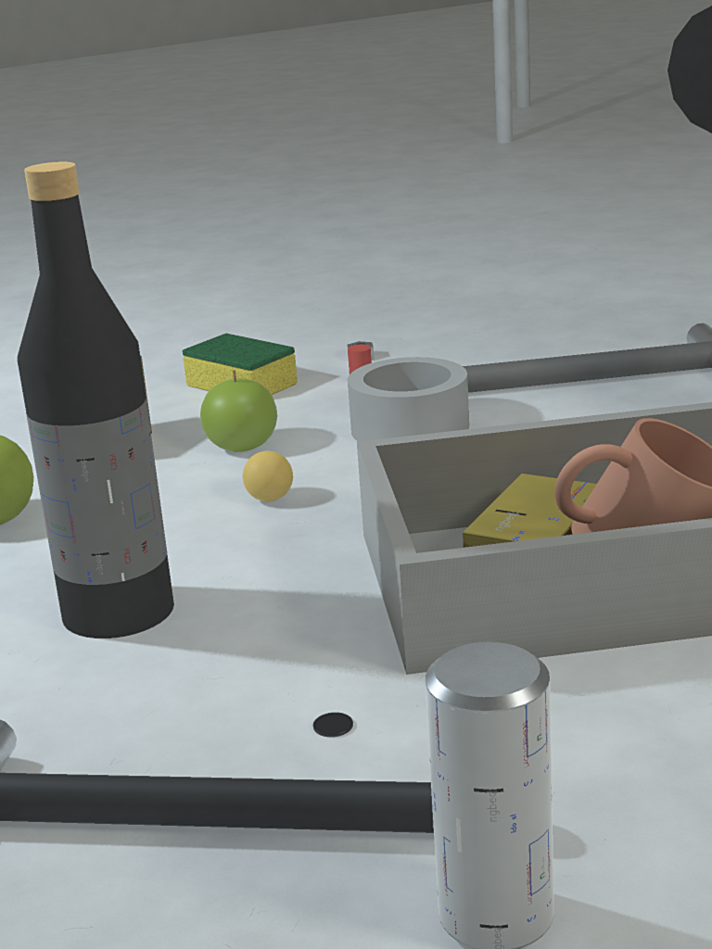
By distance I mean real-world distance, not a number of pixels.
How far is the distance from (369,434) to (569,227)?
77.7 centimetres

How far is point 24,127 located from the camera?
3.01 metres

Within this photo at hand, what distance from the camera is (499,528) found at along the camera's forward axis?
0.92 metres

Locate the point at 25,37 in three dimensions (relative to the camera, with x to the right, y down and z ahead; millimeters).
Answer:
(-967, -1279, 4110)

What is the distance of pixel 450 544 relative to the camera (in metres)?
1.01

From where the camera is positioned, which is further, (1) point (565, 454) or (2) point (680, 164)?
(2) point (680, 164)

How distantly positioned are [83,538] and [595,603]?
32.3cm

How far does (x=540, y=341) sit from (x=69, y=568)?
669mm

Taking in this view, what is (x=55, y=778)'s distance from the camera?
73.5 centimetres

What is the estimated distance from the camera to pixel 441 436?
100.6 cm

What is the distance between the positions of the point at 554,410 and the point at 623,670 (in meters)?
0.44

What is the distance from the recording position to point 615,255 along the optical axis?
67.46 inches

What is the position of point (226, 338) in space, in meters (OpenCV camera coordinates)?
(-0.127, -0.134, 1.383)

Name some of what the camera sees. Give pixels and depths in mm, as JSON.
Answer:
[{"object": "bottle", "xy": [90, 430], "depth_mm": 864}, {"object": "sponge", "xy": [242, 358], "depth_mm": 1323}]

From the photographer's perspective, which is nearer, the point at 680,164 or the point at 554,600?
the point at 554,600

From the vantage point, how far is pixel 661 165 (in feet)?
7.17

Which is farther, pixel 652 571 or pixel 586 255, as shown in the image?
pixel 586 255

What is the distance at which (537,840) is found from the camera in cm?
61.0
